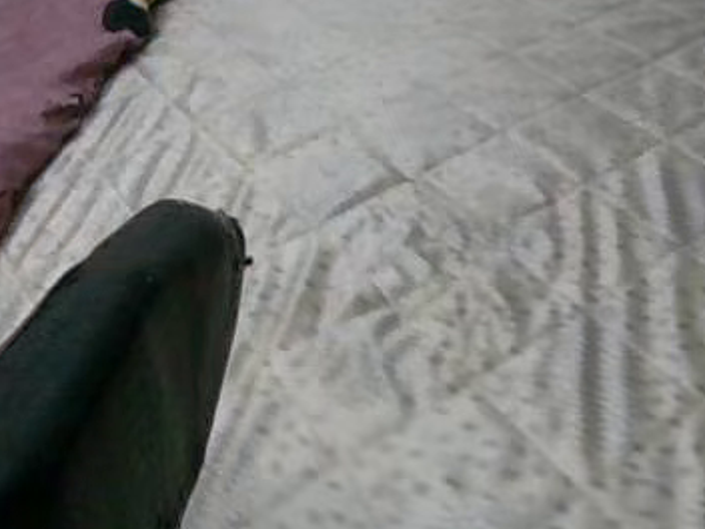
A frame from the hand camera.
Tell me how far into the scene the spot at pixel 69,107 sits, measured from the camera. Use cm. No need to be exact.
76 cm
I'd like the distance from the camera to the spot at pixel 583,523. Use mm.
435 mm
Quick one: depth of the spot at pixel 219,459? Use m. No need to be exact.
0.50 m
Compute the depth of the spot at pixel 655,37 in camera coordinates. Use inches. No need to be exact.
30 in
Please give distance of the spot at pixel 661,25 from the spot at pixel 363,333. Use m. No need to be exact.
0.48 m
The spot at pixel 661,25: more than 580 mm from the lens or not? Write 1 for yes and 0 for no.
1
